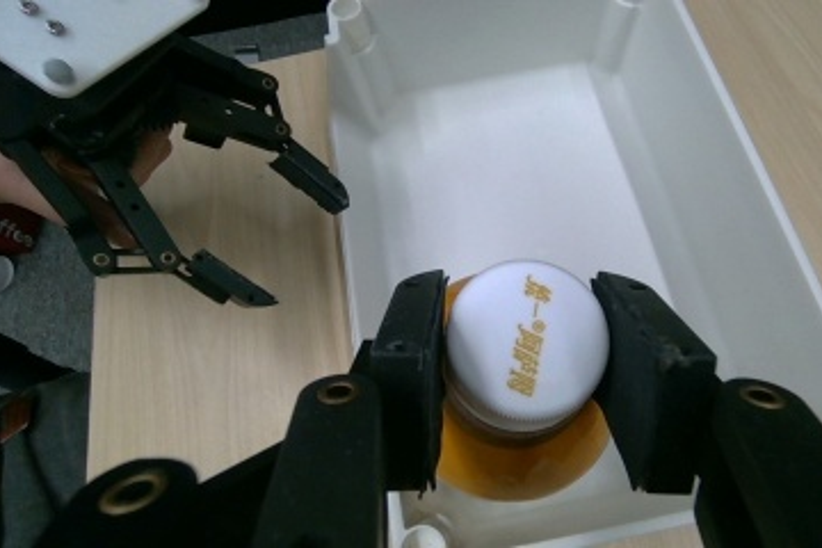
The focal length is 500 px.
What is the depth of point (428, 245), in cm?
31.2
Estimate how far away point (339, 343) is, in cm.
29.0
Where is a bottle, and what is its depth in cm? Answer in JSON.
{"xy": [498, 339], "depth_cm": 8.5}
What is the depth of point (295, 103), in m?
0.356
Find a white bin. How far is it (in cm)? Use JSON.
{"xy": [542, 140], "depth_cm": 33.8}
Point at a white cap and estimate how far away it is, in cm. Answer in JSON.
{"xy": [526, 327], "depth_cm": 8.6}
